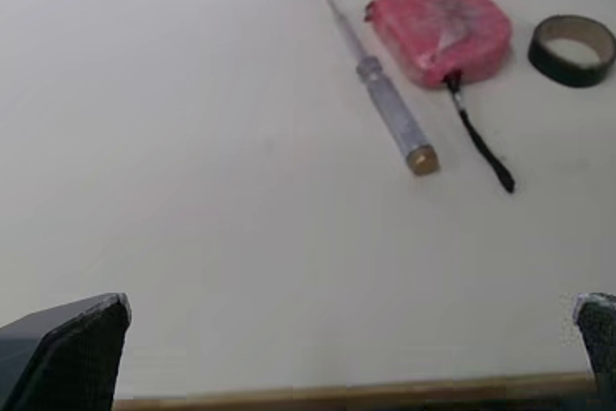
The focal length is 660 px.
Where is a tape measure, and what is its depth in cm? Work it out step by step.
Pixel: (440, 34)
Edge pixels: (386, 44), (509, 25)
Span in the image = √((509 - 386)² + (44 - 25)²) = 124 px
Physical span ≈ 6.0 cm
Depth = focal length · physical span / span in the image = 660 · 6.0 / 124 = 31.9 cm
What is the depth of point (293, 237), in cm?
26.6
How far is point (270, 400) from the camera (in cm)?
23.0
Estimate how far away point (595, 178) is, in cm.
28.4
